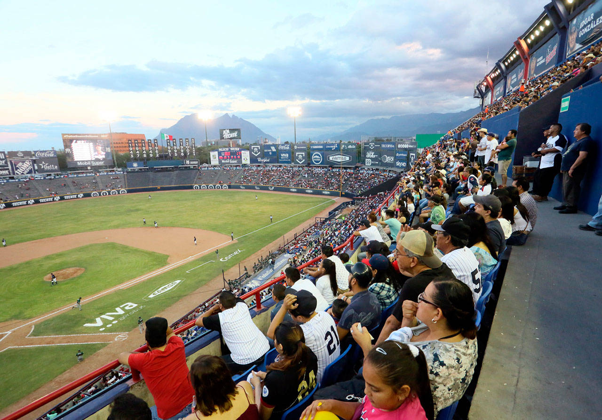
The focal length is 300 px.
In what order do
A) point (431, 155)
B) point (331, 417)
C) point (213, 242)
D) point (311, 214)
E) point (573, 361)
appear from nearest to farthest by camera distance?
point (331, 417) → point (573, 361) → point (431, 155) → point (213, 242) → point (311, 214)

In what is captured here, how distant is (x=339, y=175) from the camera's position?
5869cm

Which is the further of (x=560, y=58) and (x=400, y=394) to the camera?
(x=560, y=58)

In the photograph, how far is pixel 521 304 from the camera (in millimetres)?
3746

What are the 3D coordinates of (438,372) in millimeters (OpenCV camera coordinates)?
(888, 1047, 1927)

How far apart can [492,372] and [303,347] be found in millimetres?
1698

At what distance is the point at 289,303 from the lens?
341cm

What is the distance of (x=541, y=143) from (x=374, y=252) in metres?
11.5

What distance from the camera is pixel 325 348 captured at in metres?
3.12

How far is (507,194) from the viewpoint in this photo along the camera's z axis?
522 centimetres

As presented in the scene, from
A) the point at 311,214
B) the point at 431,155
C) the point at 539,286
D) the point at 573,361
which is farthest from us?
the point at 311,214

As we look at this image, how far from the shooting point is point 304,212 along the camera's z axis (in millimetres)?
38906

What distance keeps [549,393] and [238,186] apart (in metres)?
63.8

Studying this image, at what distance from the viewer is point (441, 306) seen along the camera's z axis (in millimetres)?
2031

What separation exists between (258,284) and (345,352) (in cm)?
1562

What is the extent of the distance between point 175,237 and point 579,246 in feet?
99.5

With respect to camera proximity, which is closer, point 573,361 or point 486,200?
point 573,361

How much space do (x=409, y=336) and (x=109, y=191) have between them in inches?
2783

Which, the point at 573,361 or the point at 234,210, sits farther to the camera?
the point at 234,210

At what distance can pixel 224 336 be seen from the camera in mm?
3957

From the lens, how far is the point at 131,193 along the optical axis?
6266 centimetres

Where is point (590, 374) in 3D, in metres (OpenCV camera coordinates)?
(2.51, 1.42, 2.59)

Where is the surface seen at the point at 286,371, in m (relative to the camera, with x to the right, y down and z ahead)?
(-0.12, 1.40, 2.58)
